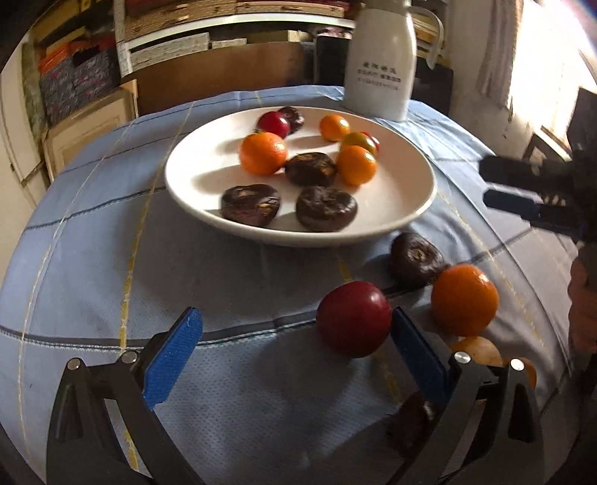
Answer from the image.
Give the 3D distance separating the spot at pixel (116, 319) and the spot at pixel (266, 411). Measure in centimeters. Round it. 12
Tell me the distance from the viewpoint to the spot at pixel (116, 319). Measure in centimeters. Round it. 12
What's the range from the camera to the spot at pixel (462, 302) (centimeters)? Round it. 10
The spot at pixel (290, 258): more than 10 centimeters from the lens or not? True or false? true
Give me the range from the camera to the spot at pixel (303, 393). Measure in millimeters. 102
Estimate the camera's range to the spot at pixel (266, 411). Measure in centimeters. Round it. 9
